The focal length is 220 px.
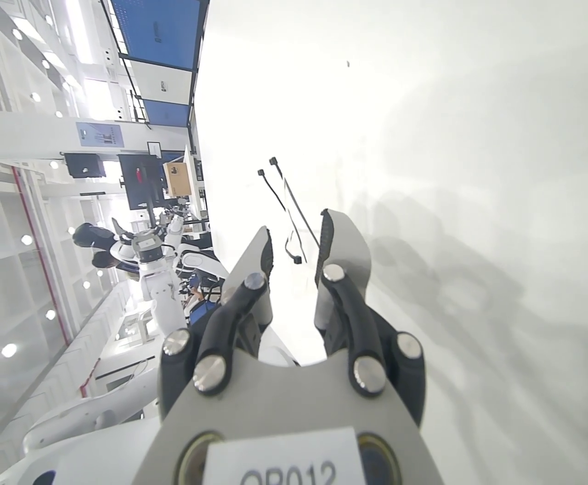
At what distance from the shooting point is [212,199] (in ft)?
2.245

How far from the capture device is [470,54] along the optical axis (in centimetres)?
7.7

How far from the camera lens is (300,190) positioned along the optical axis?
20.1 cm

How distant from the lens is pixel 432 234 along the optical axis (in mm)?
98

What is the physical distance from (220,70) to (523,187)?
0.481 metres

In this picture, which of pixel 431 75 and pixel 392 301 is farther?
pixel 392 301

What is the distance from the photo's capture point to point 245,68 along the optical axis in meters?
0.282

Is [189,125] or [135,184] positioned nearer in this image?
[135,184]

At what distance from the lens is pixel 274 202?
0.862 feet

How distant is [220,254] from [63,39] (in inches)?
250.58

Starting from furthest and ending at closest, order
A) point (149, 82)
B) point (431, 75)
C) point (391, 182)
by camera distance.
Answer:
point (149, 82), point (391, 182), point (431, 75)

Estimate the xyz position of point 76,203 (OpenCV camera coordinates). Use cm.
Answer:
(-513.8, -64.3, 469.8)

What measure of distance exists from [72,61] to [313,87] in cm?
660.4

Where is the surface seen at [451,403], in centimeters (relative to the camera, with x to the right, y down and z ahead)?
(7.6, 8.6, 10.2)

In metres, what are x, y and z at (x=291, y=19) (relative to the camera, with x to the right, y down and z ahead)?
(-0.006, -0.182, 0.176)

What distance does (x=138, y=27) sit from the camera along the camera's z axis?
100.91 inches

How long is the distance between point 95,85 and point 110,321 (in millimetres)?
5029

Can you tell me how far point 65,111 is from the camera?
420.7cm

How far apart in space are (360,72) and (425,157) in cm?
6.9

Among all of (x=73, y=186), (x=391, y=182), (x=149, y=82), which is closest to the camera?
(x=391, y=182)

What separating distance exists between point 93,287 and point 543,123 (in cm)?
690.1

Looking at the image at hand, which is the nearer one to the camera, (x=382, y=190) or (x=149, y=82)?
(x=382, y=190)

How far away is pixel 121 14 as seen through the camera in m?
2.356
